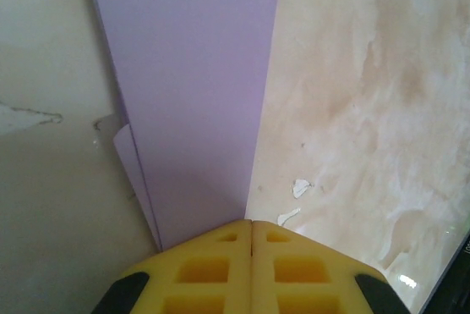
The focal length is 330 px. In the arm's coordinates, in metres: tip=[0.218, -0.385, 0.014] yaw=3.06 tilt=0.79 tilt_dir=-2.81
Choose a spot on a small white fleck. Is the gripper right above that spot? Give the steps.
Small white fleck: at (282, 217)
Going straight down, the gripper lands at: (243, 234)
Error right in the picture ≈ 0.016 m
Error up in the picture ≈ 0.000 m
Picture right, in the arm's axes = (cos(yaw), sin(yaw)) = (cos(3.06), sin(3.06)) = (-0.997, 0.082)
Picture up, in the arm's axes = (-sin(yaw), cos(yaw)) = (-0.082, -0.997)
Move = error right × picture right + error up × picture up = 0.016 × (-0.997, 0.082) + 0.000 × (-0.082, -0.997) = (-0.016, 0.001) m
Target = tip + move = (0.218, -0.385) + (-0.016, 0.001) = (0.202, -0.384) m
Distance to move = √((-0.016)² + 0.001²) = 0.016 m
Lined up (within 0.02 m)? 0.016 < 0.02, so yes
